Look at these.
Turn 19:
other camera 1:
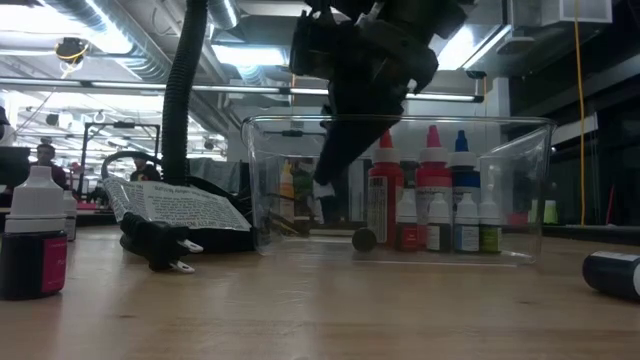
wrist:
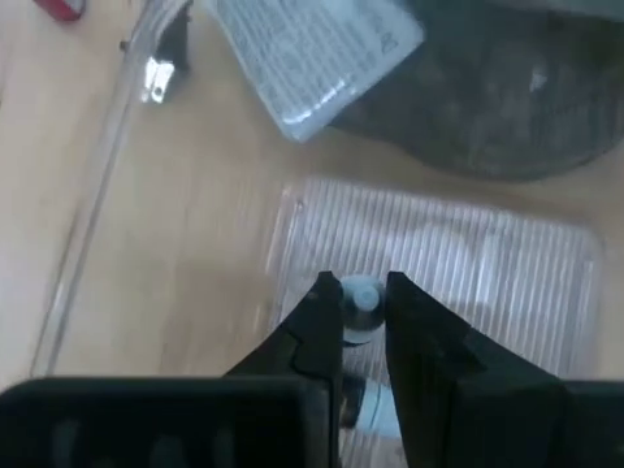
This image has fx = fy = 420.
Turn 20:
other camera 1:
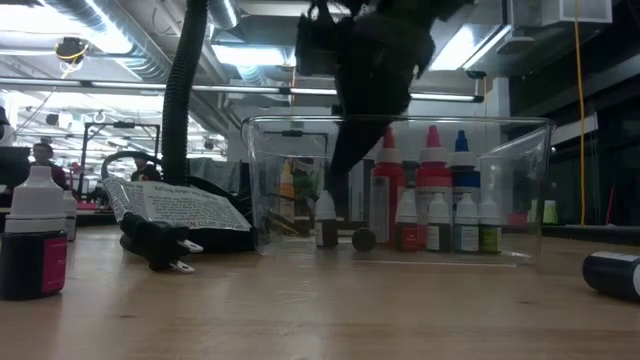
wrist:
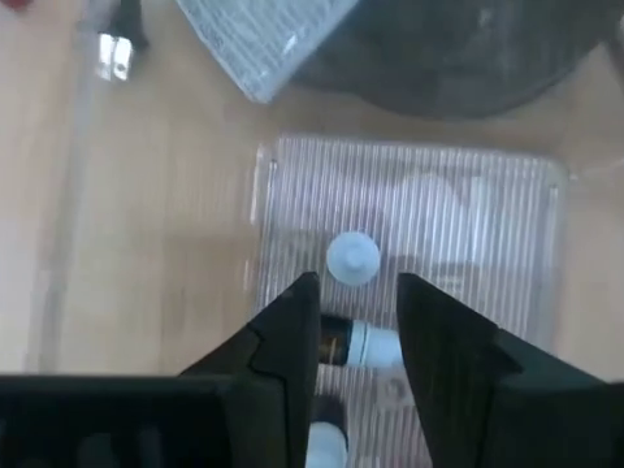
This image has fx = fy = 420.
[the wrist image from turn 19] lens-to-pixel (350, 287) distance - 4.0 inches
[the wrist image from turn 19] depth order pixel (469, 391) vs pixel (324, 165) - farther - Pixel (324, 165)
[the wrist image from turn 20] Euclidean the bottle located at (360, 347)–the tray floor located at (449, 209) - 2.6 inches
